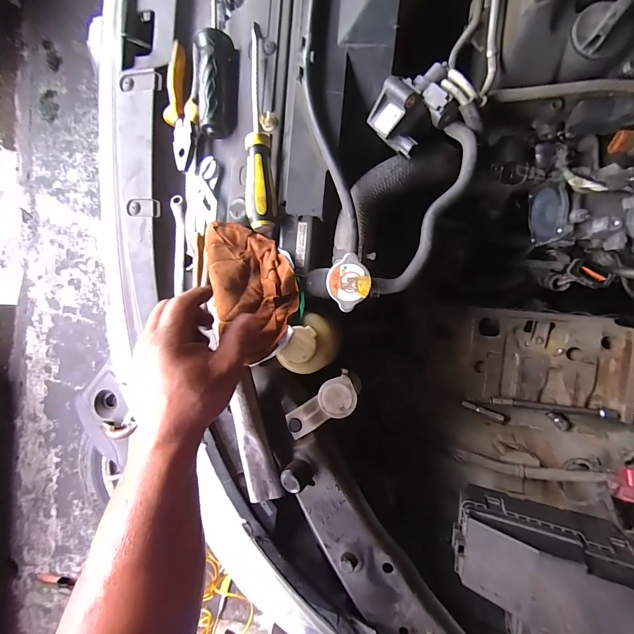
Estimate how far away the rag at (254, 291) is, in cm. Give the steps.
Edges: (232, 223), (255, 363)
True size across the line of sight ≈ 15.8 cm
Size in pixels = sqrt((255 - 232)^2 + (363 - 223)^2) = 142 px
Focal length ≈ 330 px
Depth = focal length * true size / size in pixels = 330 * 15.8 / 142 = 36.7 cm
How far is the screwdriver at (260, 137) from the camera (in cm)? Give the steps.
Edges: (259, 26), (259, 233)
True size across the line of sight ≈ 23.2 cm
Size in pixels = 233 - 26 = 207 px
Depth = focal length * true size / size in pixels = 330 * 23.2 / 207 = 37.0 cm
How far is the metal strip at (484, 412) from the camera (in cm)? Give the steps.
Edges: (461, 402), (507, 421)
True size across the line of sight ≈ 7.9 cm
Size in pixels = sqrt((507 - 461)^2 + (421 - 402)^2) = 50 px
Depth = focal length * true size / size in pixels = 330 * 7.9 / 50 = 52.1 cm
